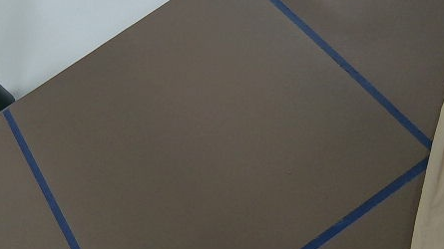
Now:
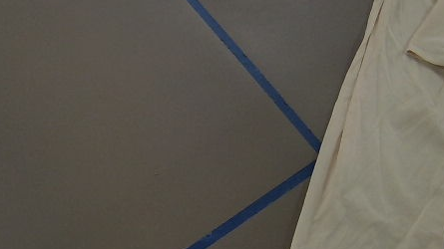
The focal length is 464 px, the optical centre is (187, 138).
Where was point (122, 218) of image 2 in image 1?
[265, 210]
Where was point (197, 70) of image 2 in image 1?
[315, 85]
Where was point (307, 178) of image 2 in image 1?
[423, 171]
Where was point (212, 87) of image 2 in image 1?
[330, 99]
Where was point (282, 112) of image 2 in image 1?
[395, 116]
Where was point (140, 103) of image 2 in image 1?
[269, 115]
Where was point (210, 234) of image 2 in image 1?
[341, 221]
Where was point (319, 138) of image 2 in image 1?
[430, 138]
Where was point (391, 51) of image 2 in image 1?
out of view
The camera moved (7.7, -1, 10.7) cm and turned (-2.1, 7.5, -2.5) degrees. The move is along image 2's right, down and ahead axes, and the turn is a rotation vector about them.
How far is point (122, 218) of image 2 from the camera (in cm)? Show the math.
Match in image 1: (265, 210)
Lens distortion: small
With the camera's turn undone = (265, 210) rotated by (2.1, -7.5, 2.5) degrees = (201, 194)
Parallax in x = 201 - 122 = 79 px
Pixels from centre = 201 - 187 = 14 px
Depth = (focal length × move right - pixels from centre × move ahead) / parallax = (464 × 7.7 - 14 × 10.7) / 79 = (3572.8 - 149.8) / 79 = 3423 / 79 = 43.3 cm
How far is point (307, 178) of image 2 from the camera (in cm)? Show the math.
Match in image 1: (423, 171)
Lens distortion: small
With the camera's turn undone = (423, 171) rotated by (2.1, -7.5, 2.5) degrees = (349, 161)
Parallax in x = 349 - 307 = 42 px
Pixels from centre = 349 - 187 = 162 px
Depth = (focal length × move right - pixels from centre × move ahead) / parallax = (464 × 7.7 - 162 × 10.7) / 42 = (3572.8 - 1733.4) / 42 = 1839.4 / 42 = 43.8 cm
